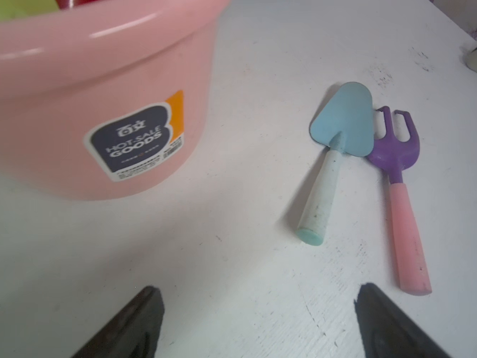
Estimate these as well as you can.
Input: Imagine arms parked at each side of the frame. Which arm, right or left, would need to stretch more to reach the pink bucket at (17, 88)?
Output: right
Input: To look directly at the pink bucket at (17, 88), should a person sharing the camera's viewpoint turn right or left?
Output: left
